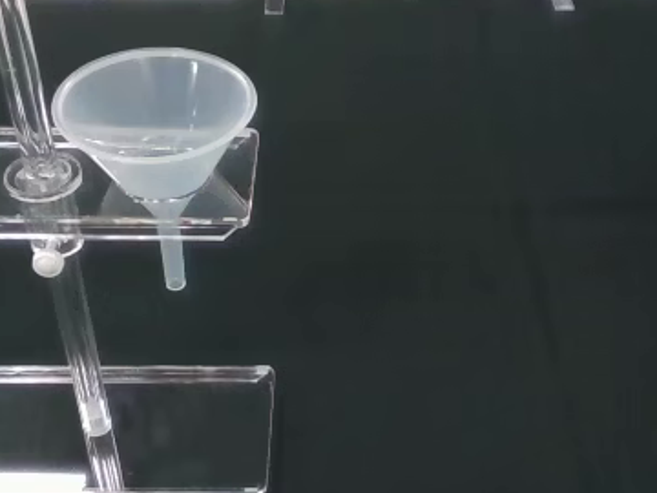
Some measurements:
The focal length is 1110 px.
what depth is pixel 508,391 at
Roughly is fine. about 67 centimetres
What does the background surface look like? Plain, dark and nearly black
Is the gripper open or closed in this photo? Can't tell; no gripper is visible
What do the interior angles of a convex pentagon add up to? The interior angles of a convex pentagon add up to 540 degrees.
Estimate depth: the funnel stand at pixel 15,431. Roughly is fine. about 65 centimetres
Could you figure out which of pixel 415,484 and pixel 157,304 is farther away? pixel 157,304
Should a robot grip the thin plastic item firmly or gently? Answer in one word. Gently
